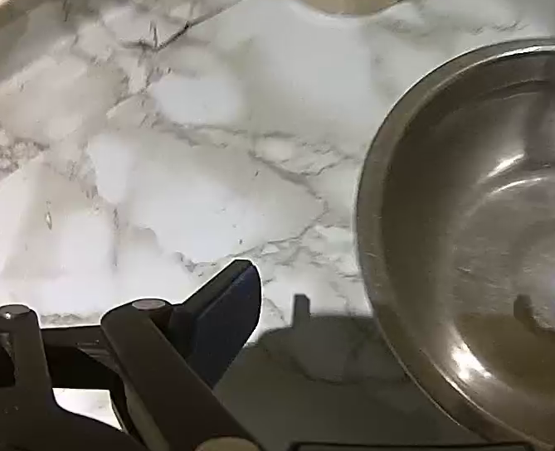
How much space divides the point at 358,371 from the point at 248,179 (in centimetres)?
10.3

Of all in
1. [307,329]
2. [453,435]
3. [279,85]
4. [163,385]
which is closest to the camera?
[163,385]

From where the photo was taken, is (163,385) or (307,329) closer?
(163,385)

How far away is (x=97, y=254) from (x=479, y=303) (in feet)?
0.555

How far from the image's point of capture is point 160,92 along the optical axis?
0.320 m

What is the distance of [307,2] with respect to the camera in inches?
13.45

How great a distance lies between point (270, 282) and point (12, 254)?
0.125 m

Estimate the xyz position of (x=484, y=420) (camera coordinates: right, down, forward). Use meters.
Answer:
(0.059, 0.061, 0.173)

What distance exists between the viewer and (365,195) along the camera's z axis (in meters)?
0.219

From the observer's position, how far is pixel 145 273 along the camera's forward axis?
0.271 meters

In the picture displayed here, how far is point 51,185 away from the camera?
11.67 inches

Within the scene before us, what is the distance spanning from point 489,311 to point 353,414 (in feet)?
0.236

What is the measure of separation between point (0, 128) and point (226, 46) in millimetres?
135

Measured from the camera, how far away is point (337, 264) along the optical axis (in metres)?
0.267

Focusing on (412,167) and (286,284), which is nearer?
(412,167)

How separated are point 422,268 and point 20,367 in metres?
0.188

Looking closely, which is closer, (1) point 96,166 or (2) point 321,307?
(2) point 321,307

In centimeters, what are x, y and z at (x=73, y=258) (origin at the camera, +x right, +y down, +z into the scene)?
(-9.4, 1.7, 27.6)

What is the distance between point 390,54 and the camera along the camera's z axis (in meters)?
0.324

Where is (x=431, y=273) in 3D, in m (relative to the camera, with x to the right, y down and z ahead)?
(0.063, 0.021, 0.253)

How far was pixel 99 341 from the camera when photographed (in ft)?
0.320

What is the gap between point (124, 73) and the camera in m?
0.328

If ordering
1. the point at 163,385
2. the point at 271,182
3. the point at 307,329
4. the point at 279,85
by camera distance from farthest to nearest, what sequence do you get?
1. the point at 279,85
2. the point at 271,182
3. the point at 307,329
4. the point at 163,385
